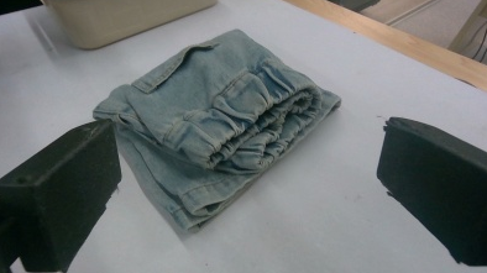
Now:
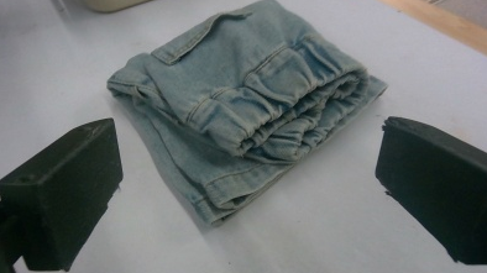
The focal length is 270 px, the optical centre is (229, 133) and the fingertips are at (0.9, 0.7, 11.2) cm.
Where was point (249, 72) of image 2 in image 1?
[216, 95]
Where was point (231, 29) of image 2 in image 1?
[201, 58]
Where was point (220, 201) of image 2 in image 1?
[194, 208]
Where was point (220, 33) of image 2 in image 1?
[192, 63]
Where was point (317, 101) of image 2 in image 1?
[276, 117]
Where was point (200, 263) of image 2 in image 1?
[180, 266]
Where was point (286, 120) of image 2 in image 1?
[250, 135]
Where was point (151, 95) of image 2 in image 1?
[132, 121]
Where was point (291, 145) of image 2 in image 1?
[255, 156]
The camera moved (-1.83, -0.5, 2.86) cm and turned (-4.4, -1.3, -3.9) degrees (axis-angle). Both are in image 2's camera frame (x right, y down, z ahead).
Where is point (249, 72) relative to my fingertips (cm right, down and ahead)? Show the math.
Same point in image 1: (216, 95)
Lens distortion: small
Without the rotation = (216, 95) rotated by (4.4, 1.3, 3.9) degrees = (225, 73)
Disparity in x = 225 − 249 = -24 px
Pixels from centre = 225 − 229 = -4 px
Depth = (focal length × move right − pixels from centre × move ahead) / disparity = (270 × (-1.83) − (-4) × 2.86) / (-24) = (-494.1 − (-11.44)) / (-24) = -482.66 / (-24) = 20.1 cm
Right of the camera = (x − centre x) × depth / focal length = (249 − 229) × 20.1 / 270 = 1.5 cm
Down from the camera = (y − centre y) × depth / focal length = (72 − 133) × 20.1 / 270 = -4.5 cm
Offset = (right, down, depth) − fingertips = (1.5, -4.5, 20.1) − (0.9, 0.7, 11.2) = (0.6, -5.2, 8.9) cm
Between the fingers? no
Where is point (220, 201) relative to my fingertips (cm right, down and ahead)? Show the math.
Same point in image 1: (194, 208)
Lens distortion: small
Without the rotation = (194, 208) rotated by (4.4, 1.3, 3.9) degrees = (197, 184)
Disparity in x = 197 − 220 = -23 px
Pixels from centre = 197 − 229 = -32 px
Depth = (focal length × move right − pixels from centre × move ahead) / disparity = (270 × (-1.83) − (-32) × 2.86) / (-23) = (-494.1 − (-91.52)) / (-23) = -402.58 / (-23) = 17.5 cm
Right of the camera = (x − centre x) × depth / focal length = (220 − 229) × 17.5 / 270 = -0.6 cm
Down from the camera = (y − centre y) × depth / focal length = (201 − 133) × 17.5 / 270 = 4.4 cm
Offset = (right, down, depth) − fingertips = (-0.6, 4.4, 17.5) − (0.9, 0.7, 11.2) = (-1.5, 3.7, 6.3) cm
Between the fingers? no
